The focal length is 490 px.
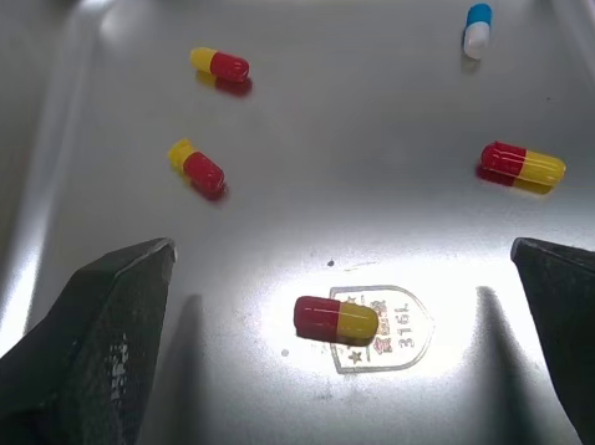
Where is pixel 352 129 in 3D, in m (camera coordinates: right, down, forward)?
(0.016, -0.026, 0.137)

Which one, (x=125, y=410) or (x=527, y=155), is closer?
(x=125, y=410)

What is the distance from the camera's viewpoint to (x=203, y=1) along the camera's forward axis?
16.8 cm

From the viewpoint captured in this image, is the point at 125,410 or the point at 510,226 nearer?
the point at 125,410

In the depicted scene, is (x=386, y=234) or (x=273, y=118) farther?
(x=273, y=118)

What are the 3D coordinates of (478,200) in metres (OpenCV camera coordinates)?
(0.046, -0.006, 0.124)

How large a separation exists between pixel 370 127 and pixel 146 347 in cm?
8.6

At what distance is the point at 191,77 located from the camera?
0.153m

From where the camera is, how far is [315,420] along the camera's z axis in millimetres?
102

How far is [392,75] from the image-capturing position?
0.146 metres

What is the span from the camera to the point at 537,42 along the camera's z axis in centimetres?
14.7

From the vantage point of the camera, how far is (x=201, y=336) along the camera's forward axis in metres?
0.113

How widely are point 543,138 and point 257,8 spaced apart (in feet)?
0.335

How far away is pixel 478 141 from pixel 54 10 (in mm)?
136

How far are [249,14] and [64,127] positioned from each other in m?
0.072

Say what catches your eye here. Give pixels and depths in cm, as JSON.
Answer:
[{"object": "red-yellow capsule", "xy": [335, 318], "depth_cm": 11.0}]

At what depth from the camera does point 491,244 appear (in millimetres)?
118

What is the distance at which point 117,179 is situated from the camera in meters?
0.136
